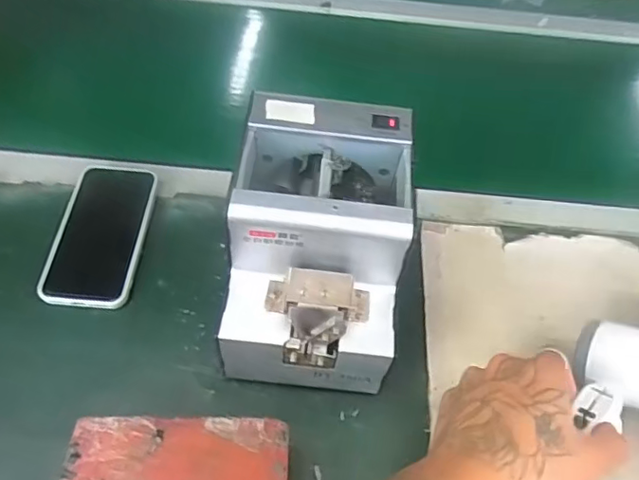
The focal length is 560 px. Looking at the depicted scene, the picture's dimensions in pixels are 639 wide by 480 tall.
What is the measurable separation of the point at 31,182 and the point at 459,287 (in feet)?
1.36

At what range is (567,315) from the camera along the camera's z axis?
499 mm

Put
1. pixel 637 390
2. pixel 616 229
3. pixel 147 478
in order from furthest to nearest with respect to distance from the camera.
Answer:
pixel 616 229
pixel 637 390
pixel 147 478

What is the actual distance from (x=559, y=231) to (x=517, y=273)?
7.1 cm

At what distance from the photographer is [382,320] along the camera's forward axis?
39.6 centimetres

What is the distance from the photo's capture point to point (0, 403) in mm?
428

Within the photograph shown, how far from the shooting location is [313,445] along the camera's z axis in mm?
420

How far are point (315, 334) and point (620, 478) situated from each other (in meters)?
0.26

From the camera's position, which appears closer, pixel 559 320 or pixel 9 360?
pixel 9 360

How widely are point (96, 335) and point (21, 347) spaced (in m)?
0.06

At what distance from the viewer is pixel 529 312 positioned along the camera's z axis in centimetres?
49.8

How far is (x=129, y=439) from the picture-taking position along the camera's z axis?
37.7 cm

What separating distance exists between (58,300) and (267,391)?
0.637 feet

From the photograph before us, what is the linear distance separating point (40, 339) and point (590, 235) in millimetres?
508

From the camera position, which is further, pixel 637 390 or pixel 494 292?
pixel 494 292

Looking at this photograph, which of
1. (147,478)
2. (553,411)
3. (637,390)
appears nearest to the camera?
(553,411)

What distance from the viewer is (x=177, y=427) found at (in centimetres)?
38.3

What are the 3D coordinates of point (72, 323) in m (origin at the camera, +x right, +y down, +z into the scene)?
(-0.205, 0.069, 0.463)

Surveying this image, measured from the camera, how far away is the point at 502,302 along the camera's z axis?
502mm

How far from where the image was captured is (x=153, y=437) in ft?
1.24

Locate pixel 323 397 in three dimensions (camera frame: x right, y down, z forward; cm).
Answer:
(0.3, 12.4, 43.9)

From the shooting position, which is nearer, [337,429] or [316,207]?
[316,207]

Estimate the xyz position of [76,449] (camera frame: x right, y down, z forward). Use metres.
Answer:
(-0.161, 0.138, 0.370)
